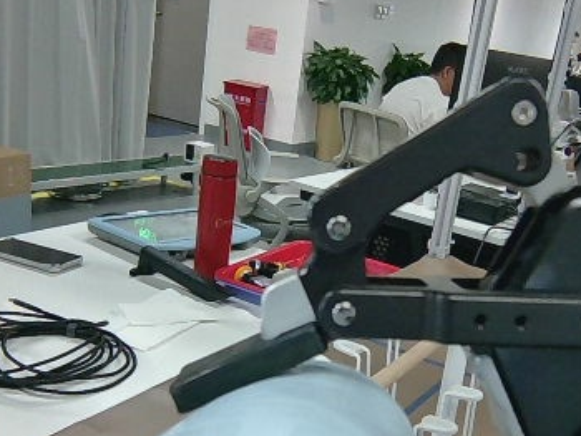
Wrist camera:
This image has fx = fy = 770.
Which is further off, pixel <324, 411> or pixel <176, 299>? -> I think pixel <176, 299>.
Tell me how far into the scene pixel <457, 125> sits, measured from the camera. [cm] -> Roughly 16.9 centimetres from the viewpoint.
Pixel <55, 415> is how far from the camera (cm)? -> About 91.2 centimetres.
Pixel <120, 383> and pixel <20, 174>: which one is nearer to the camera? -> Pixel <120, 383> is in front.
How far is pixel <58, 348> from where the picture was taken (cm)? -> Pixel <58, 348> sits about 107.1 centimetres away.
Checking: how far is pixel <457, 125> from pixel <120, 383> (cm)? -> Straight line: 90.0 centimetres.
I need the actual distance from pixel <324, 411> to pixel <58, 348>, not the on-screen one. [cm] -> Best guess: 98.0 centimetres.
